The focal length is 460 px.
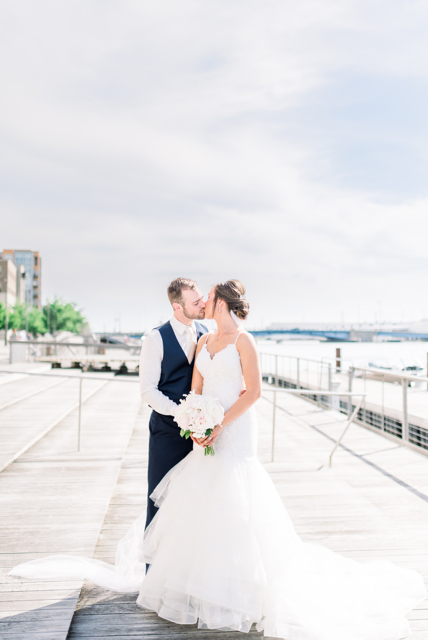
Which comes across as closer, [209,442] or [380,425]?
[209,442]

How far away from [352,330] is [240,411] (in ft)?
189

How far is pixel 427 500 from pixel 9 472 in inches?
185

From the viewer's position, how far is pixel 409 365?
100ft

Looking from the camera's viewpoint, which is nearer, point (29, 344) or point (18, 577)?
point (18, 577)

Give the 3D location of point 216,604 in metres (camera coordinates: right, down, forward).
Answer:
(0.01, 1.45, 2.35)

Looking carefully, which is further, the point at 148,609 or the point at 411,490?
the point at 411,490

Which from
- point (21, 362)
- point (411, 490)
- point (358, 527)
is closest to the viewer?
point (358, 527)

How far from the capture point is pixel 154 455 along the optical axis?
2.91 m

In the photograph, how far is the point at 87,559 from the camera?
3.14 m

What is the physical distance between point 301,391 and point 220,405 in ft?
11.0

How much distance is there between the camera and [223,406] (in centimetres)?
275

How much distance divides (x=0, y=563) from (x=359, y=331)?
60.1 meters

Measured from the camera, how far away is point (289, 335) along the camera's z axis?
5565 cm

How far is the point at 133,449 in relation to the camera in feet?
22.3

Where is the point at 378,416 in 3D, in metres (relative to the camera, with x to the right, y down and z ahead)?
(4.47, 2.63, 12.48)

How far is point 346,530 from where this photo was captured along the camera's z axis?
3832 millimetres

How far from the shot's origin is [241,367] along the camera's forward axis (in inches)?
109

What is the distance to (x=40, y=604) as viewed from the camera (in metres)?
2.62

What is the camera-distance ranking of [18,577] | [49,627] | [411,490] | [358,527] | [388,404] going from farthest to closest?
[388,404]
[411,490]
[358,527]
[18,577]
[49,627]

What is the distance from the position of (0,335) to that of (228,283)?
246 ft

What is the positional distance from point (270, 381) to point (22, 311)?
196ft

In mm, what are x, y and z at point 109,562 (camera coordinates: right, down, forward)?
(-738, 1715, 3262)
